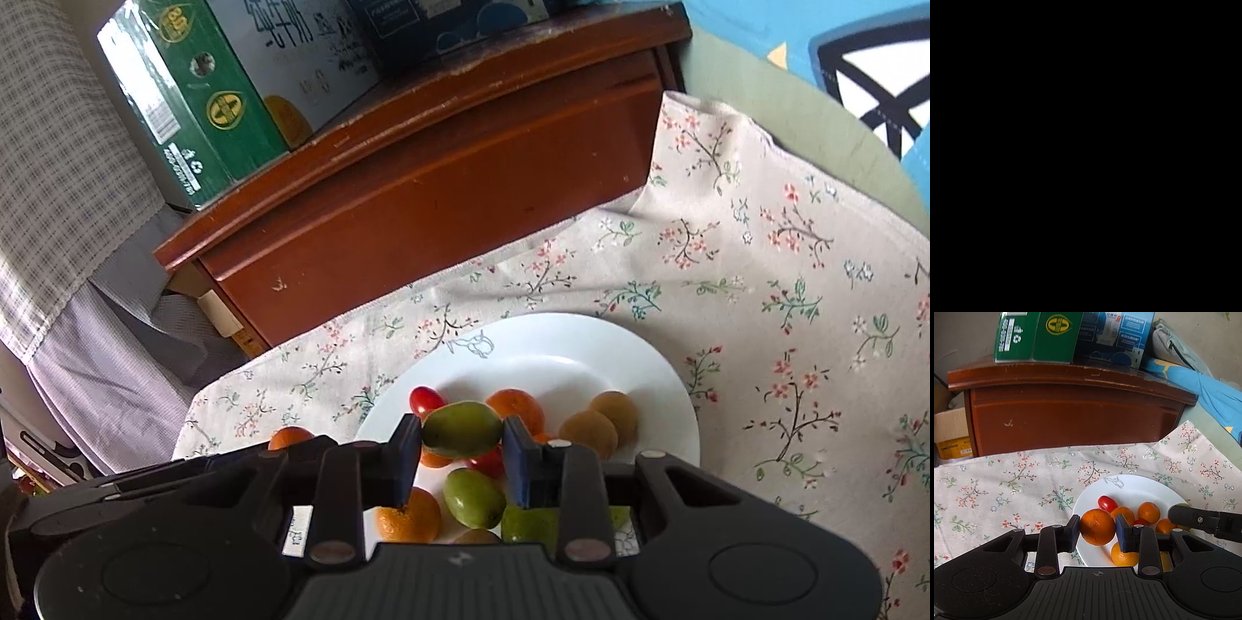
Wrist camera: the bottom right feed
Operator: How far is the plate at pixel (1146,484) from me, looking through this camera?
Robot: 0.293 m
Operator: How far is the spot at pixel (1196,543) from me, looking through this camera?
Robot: 0.073 m
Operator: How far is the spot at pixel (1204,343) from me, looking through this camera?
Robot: 0.647 m
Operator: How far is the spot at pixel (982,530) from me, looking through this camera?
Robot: 0.189 m
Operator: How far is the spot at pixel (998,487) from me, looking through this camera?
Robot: 0.247 m
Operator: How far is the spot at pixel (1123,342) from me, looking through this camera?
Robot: 0.413 m
